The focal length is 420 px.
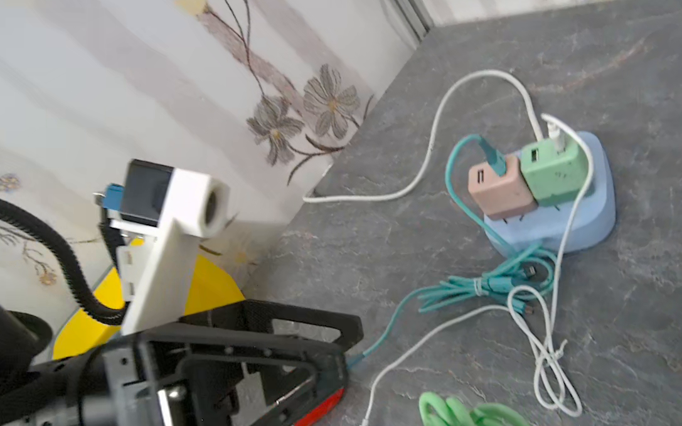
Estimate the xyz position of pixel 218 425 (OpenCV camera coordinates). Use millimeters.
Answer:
(-50, 81, 167)

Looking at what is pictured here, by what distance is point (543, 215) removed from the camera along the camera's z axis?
0.331 meters

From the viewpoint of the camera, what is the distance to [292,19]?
681 mm

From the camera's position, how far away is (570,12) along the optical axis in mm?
512

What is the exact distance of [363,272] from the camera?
1.594 ft

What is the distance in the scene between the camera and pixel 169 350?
167mm

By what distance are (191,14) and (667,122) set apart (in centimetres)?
57.1

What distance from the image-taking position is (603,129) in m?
0.382

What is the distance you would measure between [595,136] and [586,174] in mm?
66

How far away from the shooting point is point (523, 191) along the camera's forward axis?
0.321m

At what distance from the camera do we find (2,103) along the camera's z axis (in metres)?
0.528

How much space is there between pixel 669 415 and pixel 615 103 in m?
0.264

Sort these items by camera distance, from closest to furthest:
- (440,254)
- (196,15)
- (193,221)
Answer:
(193,221) → (440,254) → (196,15)

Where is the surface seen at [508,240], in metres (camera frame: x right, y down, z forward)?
(0.138, 0.022, 0.343)

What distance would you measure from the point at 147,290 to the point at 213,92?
1.604 feet

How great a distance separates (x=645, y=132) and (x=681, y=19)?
0.128m

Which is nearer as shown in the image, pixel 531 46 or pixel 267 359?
pixel 267 359

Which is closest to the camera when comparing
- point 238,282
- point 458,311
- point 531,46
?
point 458,311

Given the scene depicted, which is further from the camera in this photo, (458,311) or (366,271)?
(366,271)

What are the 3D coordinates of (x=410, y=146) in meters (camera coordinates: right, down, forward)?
(0.094, -0.080, 0.570)

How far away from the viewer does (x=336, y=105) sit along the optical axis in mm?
745

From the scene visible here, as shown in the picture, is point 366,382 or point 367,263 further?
point 367,263

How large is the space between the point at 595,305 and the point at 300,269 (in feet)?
1.196
